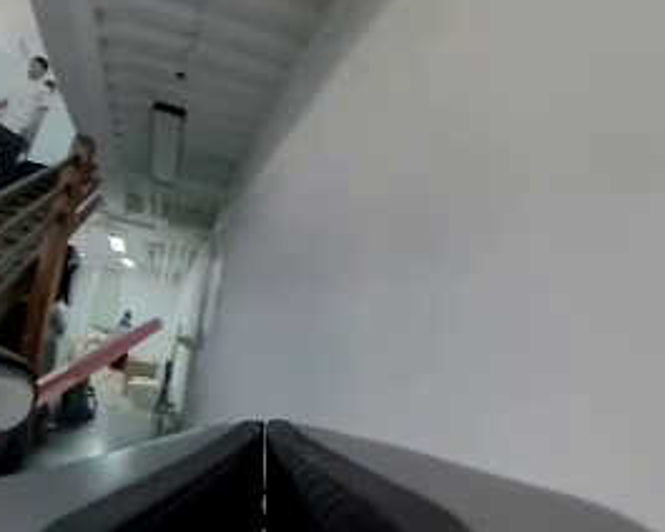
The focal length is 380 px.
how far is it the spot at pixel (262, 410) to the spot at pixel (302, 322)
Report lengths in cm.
43.1 cm
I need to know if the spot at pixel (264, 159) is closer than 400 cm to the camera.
Yes
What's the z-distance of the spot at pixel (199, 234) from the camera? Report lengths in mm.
4221 mm
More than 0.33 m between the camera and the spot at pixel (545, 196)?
Yes
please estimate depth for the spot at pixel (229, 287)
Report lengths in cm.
247.9 cm
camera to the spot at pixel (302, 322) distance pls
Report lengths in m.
1.140 m
